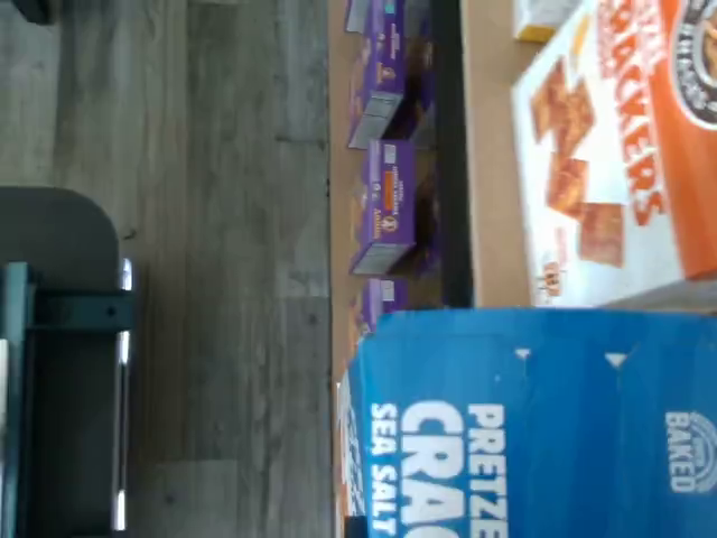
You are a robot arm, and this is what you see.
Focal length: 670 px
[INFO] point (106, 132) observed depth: 1072 mm
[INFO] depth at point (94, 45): 1098 mm
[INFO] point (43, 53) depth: 1080 mm
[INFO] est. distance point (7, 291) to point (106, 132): 508 mm
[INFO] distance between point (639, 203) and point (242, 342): 840 mm
